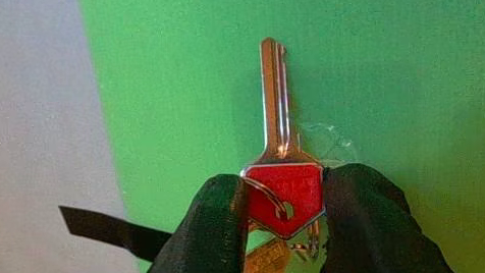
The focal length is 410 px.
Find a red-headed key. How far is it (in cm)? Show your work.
Location: (290, 173)
Edges: (278, 43), (283, 238)
Apparent size = √((283 - 278)² + (238 - 43)²) = 195 px
Real size ≈ 5.1 cm
Depth = focal length × real size / apparent size = 410 × 5.1 / 195 = 10.7 cm
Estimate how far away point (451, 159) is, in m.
0.087
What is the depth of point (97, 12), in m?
0.143
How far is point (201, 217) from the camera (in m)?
0.080
